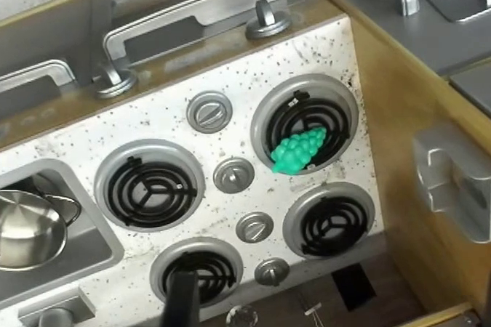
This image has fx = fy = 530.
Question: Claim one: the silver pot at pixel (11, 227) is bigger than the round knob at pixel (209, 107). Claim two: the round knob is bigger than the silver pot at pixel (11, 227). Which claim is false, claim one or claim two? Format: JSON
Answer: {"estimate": "claim two"}

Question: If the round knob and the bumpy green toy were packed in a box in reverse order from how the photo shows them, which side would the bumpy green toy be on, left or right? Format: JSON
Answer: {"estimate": "left"}

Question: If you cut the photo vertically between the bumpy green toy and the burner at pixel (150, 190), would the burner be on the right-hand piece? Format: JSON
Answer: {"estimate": "no"}

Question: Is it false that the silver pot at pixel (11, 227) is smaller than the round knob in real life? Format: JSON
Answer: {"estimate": "yes"}

